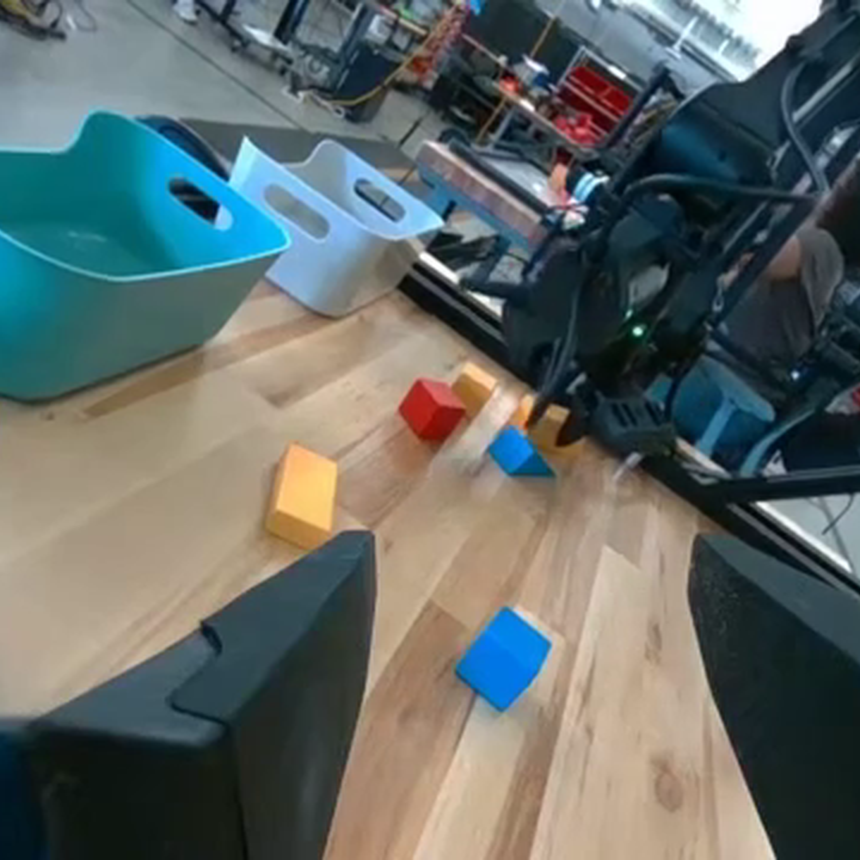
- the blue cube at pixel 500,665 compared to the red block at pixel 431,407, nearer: The blue cube
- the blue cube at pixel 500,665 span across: 3.0 cm
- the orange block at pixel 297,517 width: 3.0 cm
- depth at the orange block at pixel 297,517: 36.6 cm
